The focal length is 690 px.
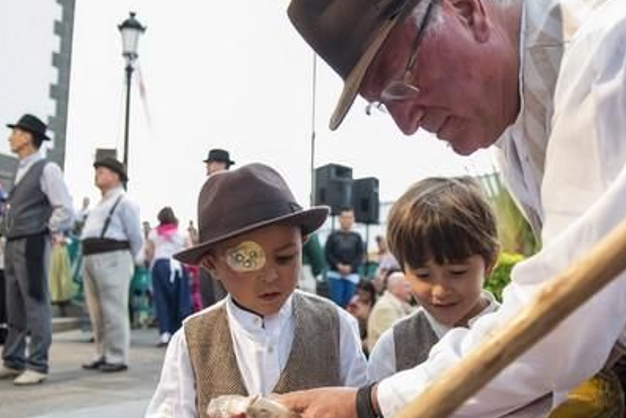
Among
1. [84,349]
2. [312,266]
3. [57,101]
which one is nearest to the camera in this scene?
[84,349]

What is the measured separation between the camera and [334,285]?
9.04 m

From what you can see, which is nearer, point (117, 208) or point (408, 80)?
point (408, 80)

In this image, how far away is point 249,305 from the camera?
5.38 feet

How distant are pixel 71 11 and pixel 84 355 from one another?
541 inches

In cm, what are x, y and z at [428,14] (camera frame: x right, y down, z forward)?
(19, -32, 114)

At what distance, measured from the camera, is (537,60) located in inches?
42.1

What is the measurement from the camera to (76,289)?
10503mm

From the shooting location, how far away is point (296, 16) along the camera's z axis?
1321mm

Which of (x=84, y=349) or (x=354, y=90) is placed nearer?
(x=354, y=90)

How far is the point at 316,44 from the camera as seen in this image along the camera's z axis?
4.31 ft

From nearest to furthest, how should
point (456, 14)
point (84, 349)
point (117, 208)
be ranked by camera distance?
1. point (456, 14)
2. point (117, 208)
3. point (84, 349)

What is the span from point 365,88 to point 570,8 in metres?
0.38

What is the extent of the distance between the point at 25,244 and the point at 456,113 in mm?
4357

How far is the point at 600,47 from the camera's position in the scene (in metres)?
0.87

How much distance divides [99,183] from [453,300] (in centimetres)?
473

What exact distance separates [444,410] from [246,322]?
1.17 metres

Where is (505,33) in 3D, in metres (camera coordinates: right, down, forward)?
(0.32, -0.29, 1.14)

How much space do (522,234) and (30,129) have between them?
3.64m

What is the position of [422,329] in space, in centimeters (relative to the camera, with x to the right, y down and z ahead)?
(28, 30, 171)

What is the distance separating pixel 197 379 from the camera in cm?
160

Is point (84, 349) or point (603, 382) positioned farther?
point (84, 349)

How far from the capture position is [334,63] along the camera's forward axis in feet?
4.28
